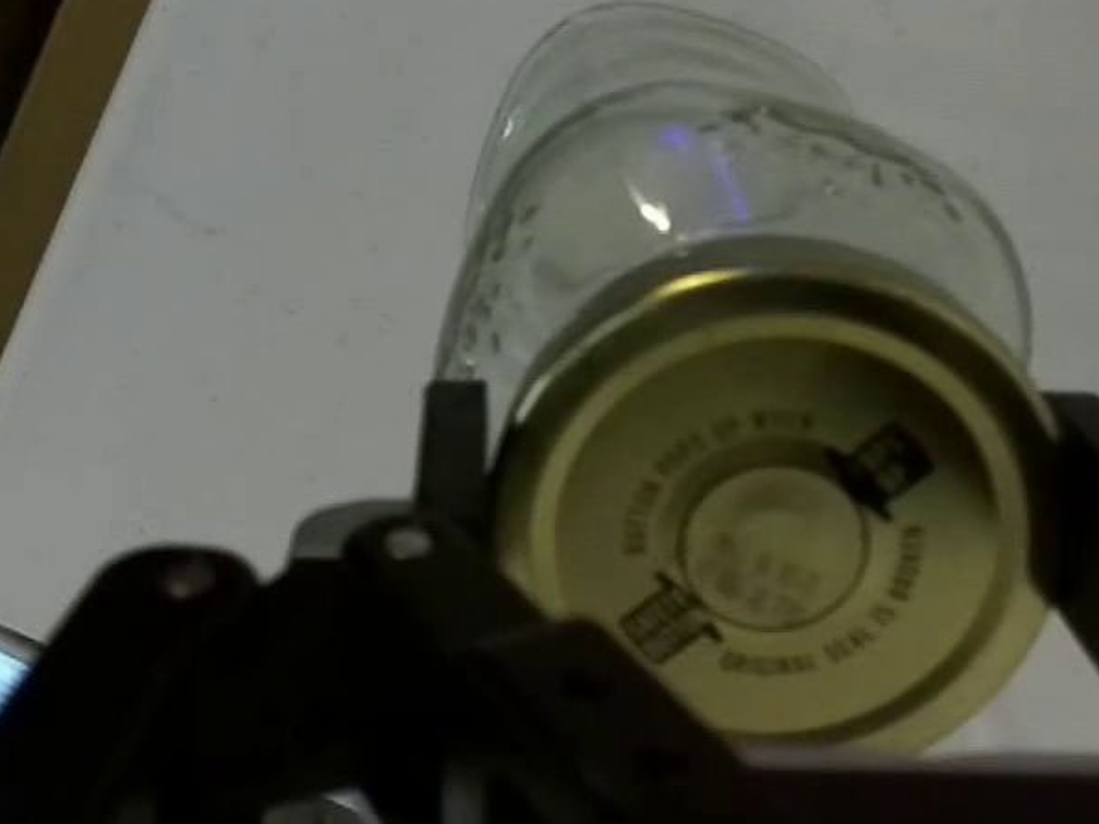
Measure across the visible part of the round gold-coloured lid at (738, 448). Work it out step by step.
Actual size ≈ 6.2 cm
Edge pixels: (568, 330), (1026, 650)
Apparent size = √((1026 - 568)² + (650 - 330)²) = 559 px
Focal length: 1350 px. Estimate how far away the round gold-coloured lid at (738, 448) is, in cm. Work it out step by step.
Depth = focal length × actual size / apparent size = 1350 × 6.2 / 559 = 15.0 cm
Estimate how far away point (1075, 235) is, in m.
0.32
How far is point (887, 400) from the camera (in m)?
0.15
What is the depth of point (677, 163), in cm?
17.3
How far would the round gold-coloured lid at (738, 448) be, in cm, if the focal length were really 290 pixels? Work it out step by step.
Depth = focal length × actual size / apparent size = 290 × 6.2 / 559 = 3.2 cm
